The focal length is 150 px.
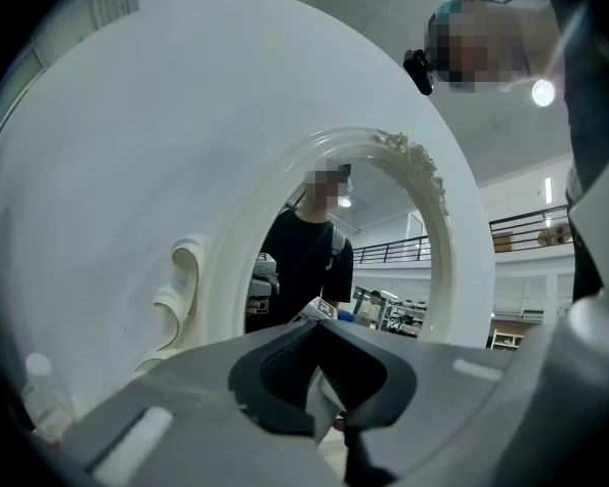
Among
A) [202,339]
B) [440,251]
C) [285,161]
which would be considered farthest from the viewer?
[440,251]

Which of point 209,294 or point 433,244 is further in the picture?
point 433,244

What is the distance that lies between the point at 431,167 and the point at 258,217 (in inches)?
16.12

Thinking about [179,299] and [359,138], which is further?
[359,138]

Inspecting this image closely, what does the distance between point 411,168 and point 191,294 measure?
1.509ft

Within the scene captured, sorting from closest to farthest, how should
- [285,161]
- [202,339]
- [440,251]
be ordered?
1. [202,339]
2. [285,161]
3. [440,251]

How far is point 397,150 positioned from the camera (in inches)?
10.55

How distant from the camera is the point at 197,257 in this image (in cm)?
13.7

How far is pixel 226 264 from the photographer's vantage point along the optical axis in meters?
0.147

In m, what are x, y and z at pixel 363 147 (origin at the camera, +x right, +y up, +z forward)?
(0.106, 0.173, 0.241)

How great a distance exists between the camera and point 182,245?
0.136 meters

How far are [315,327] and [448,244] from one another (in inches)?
17.02

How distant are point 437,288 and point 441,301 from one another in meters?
0.037

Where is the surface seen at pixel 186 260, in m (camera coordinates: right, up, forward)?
(-0.118, -0.017, 0.135)

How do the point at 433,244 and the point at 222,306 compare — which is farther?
the point at 433,244

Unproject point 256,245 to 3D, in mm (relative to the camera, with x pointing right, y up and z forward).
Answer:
(-52, -2, 164)

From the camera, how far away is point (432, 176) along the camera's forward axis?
0.296 m

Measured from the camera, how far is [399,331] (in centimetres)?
354.6

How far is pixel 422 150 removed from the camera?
0.902ft

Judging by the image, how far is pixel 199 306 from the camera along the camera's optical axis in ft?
0.432

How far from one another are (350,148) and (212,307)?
293 mm

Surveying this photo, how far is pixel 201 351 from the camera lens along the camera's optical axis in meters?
0.059

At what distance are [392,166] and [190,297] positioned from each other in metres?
0.433
